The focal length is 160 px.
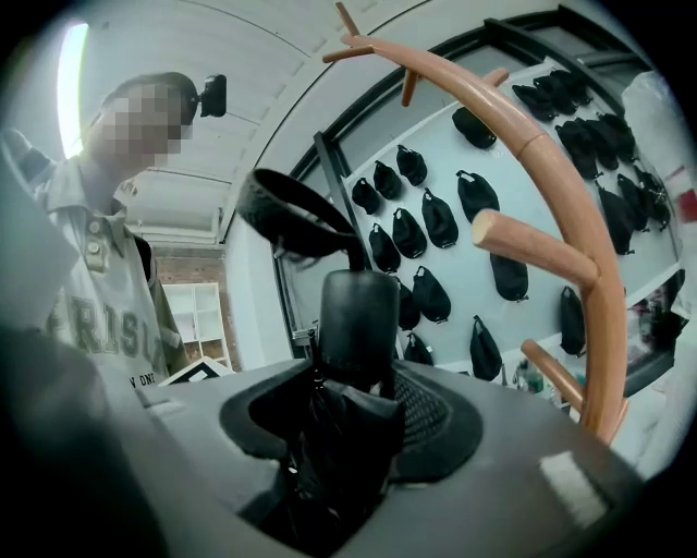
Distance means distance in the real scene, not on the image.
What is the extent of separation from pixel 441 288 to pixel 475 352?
0.979 feet

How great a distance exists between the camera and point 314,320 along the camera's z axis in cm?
120.3

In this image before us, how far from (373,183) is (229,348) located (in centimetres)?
219.0

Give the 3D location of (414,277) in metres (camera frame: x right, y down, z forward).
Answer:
(0.292, -0.001, 0.704)

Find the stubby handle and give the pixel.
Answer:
(361, 310)

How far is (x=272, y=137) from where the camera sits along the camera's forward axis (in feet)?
3.410

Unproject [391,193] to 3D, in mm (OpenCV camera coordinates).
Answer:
(219, -432, 778)

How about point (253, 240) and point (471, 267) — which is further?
point (253, 240)

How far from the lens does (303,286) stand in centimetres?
127.9

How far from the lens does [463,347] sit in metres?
0.606

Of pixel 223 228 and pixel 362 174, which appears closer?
pixel 362 174

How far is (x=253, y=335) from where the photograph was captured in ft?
4.136

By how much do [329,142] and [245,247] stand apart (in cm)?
114.8

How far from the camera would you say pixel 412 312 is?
71.9 cm

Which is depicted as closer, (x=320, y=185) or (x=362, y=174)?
(x=362, y=174)

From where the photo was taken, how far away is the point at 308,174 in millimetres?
1373

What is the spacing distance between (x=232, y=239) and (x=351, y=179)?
5.244 feet

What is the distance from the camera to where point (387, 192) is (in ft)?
2.591
